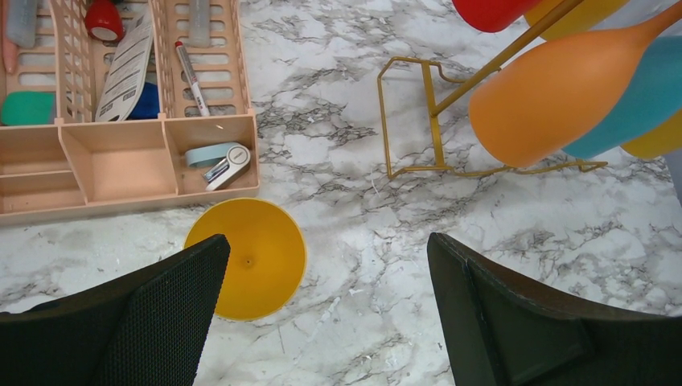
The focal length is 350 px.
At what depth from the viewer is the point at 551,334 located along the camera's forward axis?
63 mm

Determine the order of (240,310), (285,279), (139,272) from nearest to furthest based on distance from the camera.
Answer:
(139,272) < (240,310) < (285,279)

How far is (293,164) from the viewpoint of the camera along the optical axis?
43.4 centimetres

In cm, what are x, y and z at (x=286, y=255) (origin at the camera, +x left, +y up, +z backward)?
(4.8, -4.8, -28.9)

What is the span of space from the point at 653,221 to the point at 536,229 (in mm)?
244

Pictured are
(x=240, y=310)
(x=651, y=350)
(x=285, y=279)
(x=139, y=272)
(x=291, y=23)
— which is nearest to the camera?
(x=651, y=350)

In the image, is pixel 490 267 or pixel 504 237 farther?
pixel 504 237

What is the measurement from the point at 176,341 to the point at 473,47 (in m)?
0.598

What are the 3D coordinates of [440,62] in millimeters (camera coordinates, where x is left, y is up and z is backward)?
(-149, 208, -534)

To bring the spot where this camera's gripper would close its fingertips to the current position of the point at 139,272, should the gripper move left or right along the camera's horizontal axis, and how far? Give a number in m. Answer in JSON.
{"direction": "left", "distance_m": 0.053}

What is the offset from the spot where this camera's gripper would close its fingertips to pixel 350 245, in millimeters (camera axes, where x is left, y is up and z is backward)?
(-15, -41, -281)

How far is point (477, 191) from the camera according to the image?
0.498 metres

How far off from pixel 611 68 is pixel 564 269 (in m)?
0.377

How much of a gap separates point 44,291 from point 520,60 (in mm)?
476

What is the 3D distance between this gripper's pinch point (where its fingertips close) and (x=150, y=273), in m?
0.071

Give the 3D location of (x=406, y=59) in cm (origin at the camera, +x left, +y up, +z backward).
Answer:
(-8.4, 18.6, -47.1)

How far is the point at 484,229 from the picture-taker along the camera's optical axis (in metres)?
0.488

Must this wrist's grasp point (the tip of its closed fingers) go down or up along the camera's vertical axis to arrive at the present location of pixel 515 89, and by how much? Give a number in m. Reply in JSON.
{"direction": "up", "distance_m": 0.099}

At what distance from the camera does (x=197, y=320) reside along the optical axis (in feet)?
0.384

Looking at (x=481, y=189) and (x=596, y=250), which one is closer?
(x=481, y=189)

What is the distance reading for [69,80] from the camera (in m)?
0.334

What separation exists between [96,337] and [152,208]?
349mm

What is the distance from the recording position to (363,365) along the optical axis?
40.2 cm

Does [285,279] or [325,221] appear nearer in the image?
[285,279]

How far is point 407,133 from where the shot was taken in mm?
488

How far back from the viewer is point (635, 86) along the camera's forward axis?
262 millimetres

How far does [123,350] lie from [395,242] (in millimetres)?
387
